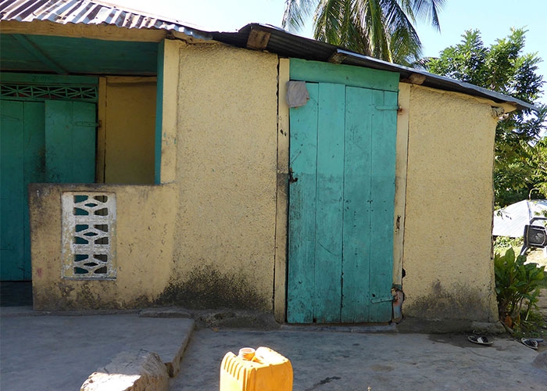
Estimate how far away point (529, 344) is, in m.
4.215
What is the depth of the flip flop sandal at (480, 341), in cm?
414.1
